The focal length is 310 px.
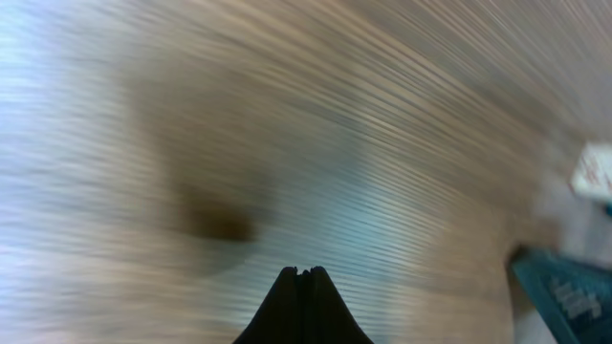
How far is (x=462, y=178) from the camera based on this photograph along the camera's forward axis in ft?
0.473

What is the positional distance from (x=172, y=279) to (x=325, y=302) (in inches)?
2.08

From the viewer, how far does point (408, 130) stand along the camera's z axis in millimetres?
122

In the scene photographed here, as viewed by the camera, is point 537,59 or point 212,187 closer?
point 212,187

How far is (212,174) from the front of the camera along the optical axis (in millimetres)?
93

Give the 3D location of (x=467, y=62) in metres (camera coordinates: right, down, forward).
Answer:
(0.066, -0.046, 0.127)

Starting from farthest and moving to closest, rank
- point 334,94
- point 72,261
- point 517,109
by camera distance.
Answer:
point 517,109
point 334,94
point 72,261

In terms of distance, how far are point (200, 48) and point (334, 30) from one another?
42 millimetres

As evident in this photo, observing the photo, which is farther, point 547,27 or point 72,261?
point 547,27

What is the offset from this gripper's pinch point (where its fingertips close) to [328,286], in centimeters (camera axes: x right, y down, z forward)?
(0.6, -0.5, -1.7)

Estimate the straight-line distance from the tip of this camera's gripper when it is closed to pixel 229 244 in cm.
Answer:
2.7

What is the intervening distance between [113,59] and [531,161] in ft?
0.635

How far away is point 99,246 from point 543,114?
0.202 meters

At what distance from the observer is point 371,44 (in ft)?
0.345

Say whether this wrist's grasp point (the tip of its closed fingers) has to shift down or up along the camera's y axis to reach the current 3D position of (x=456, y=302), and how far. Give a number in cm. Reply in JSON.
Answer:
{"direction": "down", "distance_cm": 3.7}

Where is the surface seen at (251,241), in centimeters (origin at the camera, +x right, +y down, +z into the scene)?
(-1.8, 2.3, 10.4)

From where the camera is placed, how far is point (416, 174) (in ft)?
0.428

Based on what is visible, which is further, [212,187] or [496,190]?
[496,190]

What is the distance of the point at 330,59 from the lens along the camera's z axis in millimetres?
100

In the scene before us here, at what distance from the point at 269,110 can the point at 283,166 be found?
19mm

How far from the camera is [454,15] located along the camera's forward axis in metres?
0.118

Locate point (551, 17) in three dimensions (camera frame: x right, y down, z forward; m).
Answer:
(0.114, -0.073, 0.144)

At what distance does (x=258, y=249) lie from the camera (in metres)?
0.106

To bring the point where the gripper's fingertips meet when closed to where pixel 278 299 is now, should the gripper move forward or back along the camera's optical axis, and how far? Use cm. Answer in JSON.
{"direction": "back", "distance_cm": 2.5}

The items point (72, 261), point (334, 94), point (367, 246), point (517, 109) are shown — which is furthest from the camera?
point (517, 109)

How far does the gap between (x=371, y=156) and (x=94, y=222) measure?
0.296 ft

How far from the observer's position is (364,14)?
0.101m
